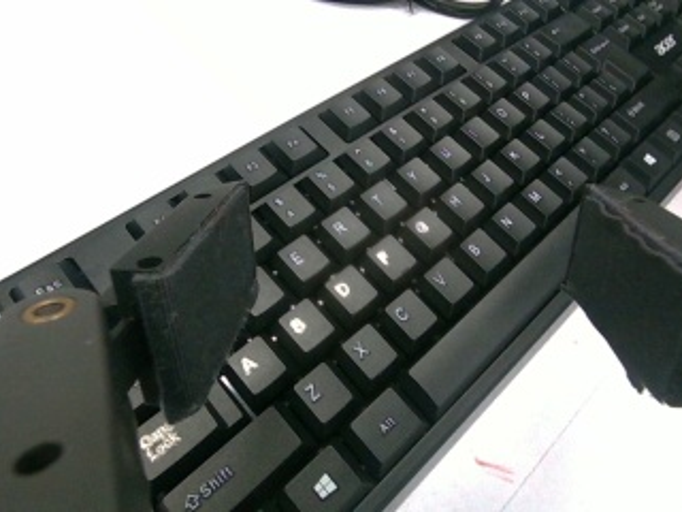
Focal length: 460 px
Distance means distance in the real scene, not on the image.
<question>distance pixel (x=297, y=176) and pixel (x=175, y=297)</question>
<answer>109 mm.</answer>
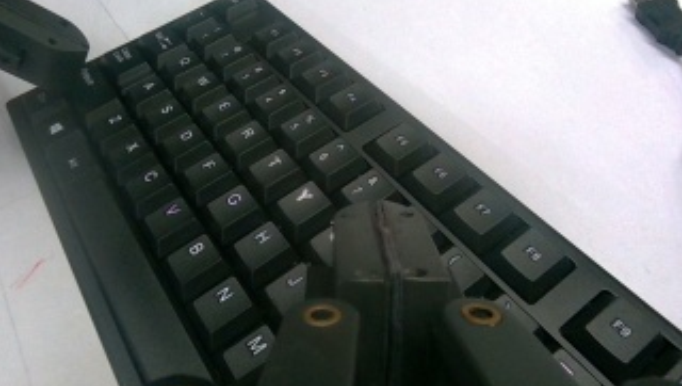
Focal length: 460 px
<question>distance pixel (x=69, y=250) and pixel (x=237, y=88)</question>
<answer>87 mm.</answer>
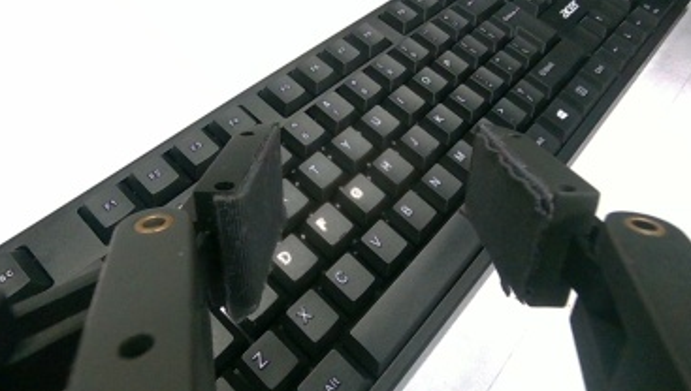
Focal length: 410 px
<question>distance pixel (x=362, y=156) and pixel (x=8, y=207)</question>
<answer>142 mm.</answer>
